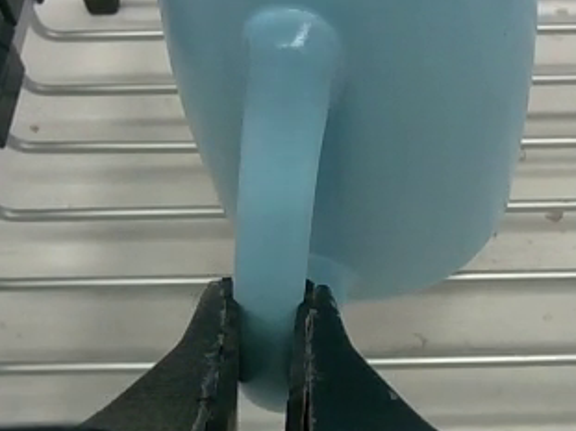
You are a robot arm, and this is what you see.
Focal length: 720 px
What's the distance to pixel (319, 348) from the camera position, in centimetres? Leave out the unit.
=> 10.4
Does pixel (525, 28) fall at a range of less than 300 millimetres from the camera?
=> yep
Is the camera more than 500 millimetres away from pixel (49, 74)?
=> nope
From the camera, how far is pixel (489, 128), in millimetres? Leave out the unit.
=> 138
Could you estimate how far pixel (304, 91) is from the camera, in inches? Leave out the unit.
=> 4.3
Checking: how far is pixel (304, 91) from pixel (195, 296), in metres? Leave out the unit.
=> 0.150
